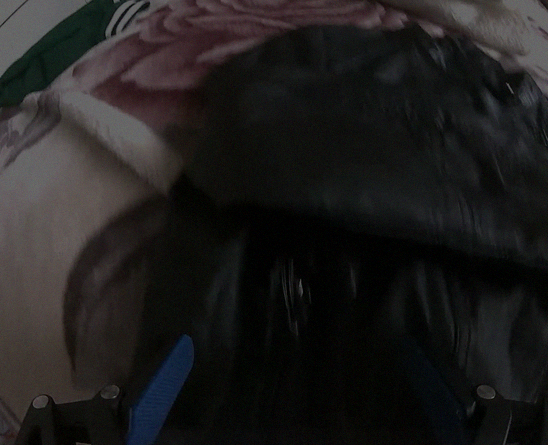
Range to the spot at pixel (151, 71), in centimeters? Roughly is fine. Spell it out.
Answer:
twenty-four centimetres
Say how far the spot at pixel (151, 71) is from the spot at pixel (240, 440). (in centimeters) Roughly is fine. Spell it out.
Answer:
thirty-two centimetres
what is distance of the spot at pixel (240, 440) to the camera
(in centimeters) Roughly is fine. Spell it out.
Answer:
ten centimetres
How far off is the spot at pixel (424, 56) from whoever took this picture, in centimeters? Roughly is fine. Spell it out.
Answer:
twenty centimetres
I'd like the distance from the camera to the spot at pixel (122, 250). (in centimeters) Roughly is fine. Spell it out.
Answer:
eighteen centimetres
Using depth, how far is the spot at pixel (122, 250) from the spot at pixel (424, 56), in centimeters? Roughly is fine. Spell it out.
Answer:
thirty centimetres
